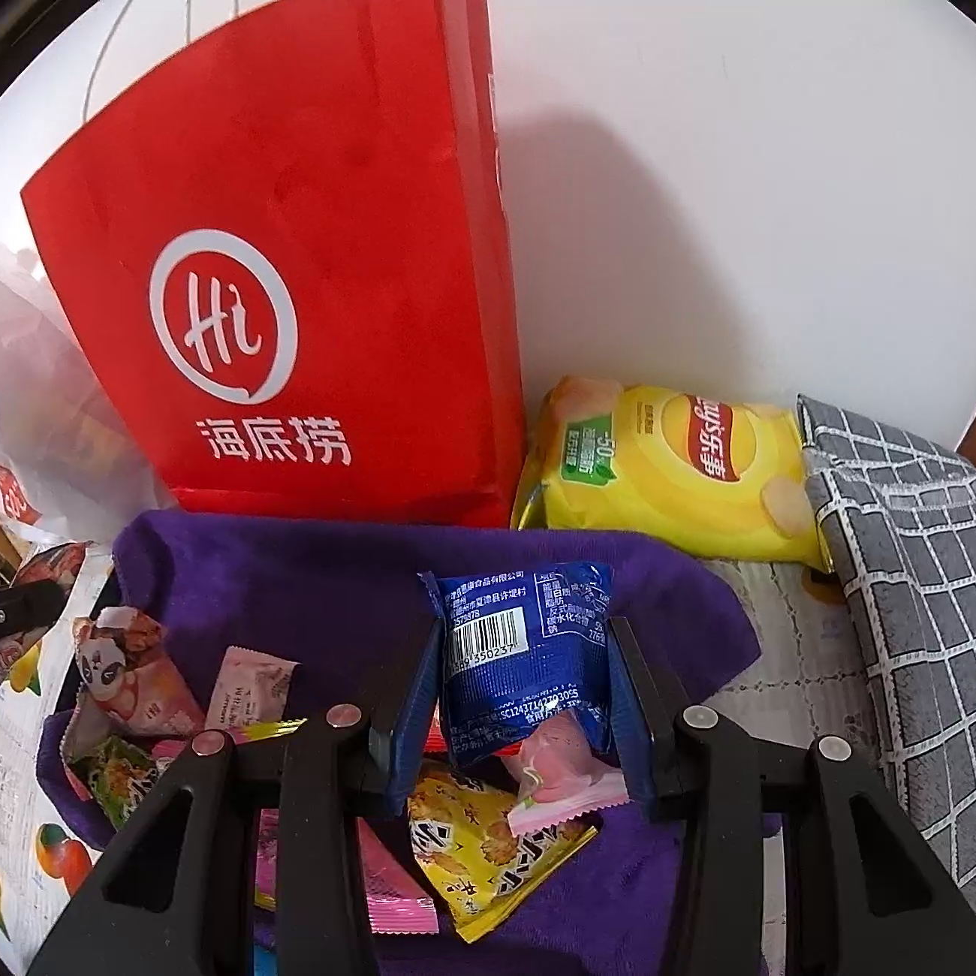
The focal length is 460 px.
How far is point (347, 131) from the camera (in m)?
0.09
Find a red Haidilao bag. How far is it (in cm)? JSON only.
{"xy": [272, 242], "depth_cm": 12.2}
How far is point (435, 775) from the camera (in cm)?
13.5
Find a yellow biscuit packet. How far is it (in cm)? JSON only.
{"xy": [468, 852], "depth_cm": 11.9}
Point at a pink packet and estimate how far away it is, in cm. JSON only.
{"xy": [564, 781], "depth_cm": 13.9}
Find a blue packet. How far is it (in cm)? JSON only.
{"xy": [527, 645], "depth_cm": 10.4}
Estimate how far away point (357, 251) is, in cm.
12.6
